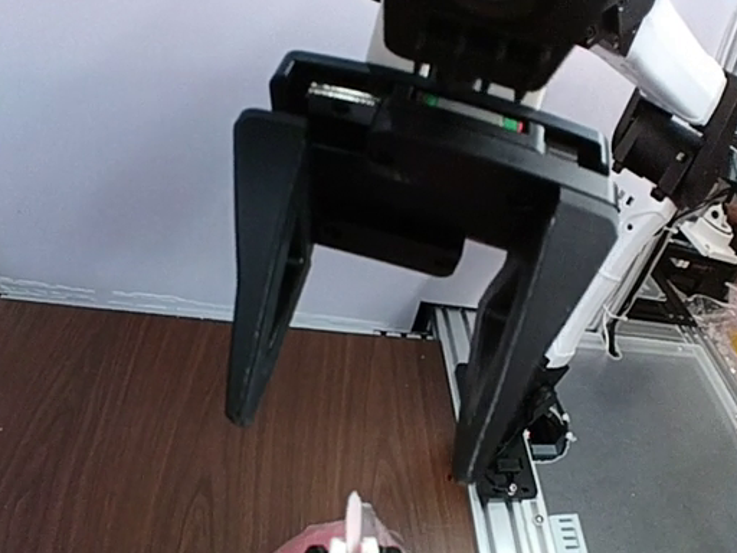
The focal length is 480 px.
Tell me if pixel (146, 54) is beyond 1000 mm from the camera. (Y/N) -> N.
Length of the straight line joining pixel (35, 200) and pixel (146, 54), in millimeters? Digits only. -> 272
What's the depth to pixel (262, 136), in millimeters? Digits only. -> 116
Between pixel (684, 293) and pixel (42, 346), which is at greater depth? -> pixel (684, 293)
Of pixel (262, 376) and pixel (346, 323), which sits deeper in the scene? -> pixel (346, 323)
